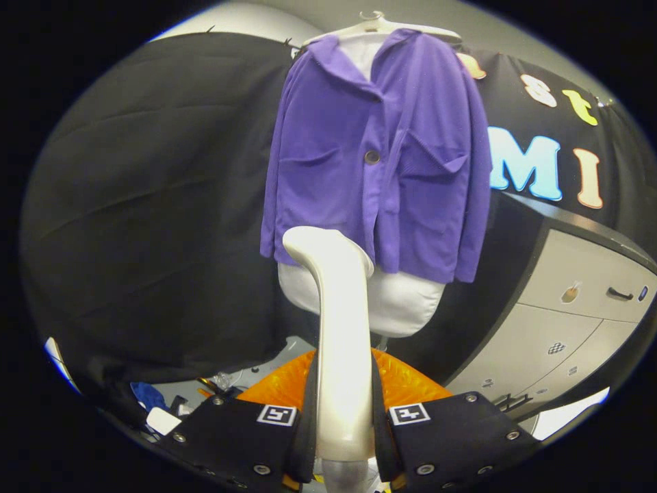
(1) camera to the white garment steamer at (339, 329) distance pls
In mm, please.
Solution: approximately 113 mm
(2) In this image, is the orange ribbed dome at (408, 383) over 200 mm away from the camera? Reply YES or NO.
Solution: NO
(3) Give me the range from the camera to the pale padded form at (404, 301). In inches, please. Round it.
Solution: approximately 13 in
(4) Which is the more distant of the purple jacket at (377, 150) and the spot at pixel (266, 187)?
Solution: the spot at pixel (266, 187)
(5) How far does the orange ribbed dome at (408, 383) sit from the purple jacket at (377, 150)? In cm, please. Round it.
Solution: approximately 30 cm
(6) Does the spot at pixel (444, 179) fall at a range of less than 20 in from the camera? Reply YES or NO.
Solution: YES
